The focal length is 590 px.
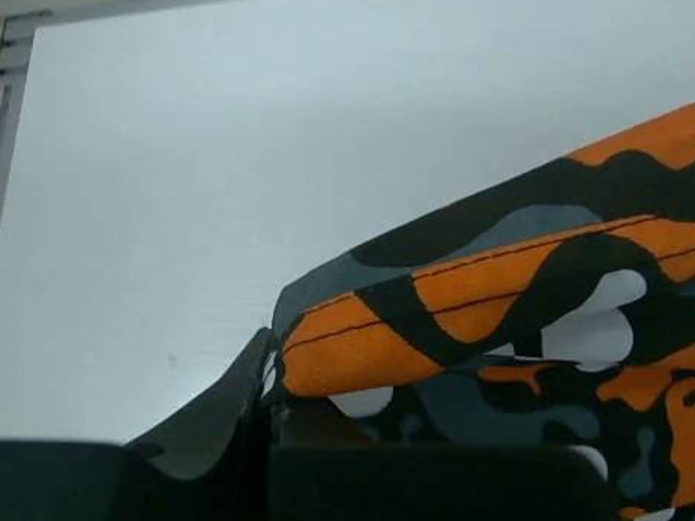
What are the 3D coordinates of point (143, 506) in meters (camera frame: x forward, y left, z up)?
(0.037, 0.013, -0.016)

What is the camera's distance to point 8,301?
419 millimetres

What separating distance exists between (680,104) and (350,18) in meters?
0.233

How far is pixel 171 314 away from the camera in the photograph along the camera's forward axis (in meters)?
0.395

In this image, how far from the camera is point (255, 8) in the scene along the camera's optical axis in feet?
1.520

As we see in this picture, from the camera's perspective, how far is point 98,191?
43.5 cm

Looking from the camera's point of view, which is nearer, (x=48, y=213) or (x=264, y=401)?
(x=264, y=401)

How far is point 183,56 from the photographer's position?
1.509ft

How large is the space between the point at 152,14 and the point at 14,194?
0.189 m

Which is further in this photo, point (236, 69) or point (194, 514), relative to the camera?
point (236, 69)

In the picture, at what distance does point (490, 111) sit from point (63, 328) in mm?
337

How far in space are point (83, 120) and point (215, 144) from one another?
0.402 feet

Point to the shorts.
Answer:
(493, 299)

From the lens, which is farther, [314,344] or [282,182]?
[282,182]

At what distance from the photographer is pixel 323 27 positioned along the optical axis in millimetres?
447

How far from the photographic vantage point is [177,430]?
81 mm

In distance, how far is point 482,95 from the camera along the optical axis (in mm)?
408

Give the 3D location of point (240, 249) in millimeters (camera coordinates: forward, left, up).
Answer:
(401, 74, 7)
